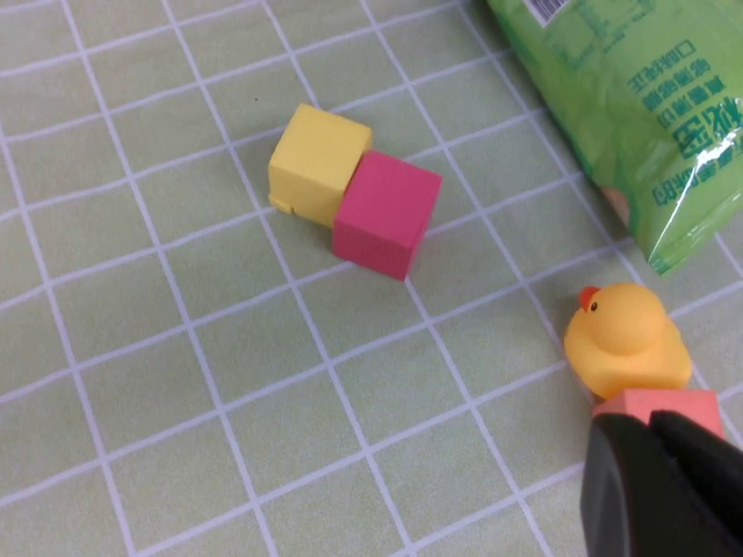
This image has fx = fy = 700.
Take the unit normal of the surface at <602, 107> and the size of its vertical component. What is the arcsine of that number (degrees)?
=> about 20°
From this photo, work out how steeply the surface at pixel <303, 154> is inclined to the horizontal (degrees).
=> about 2°
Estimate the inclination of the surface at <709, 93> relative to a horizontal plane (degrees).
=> about 23°
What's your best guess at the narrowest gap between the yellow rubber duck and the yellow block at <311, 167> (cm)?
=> about 10.9 centimetres
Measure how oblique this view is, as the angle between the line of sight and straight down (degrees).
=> about 25°
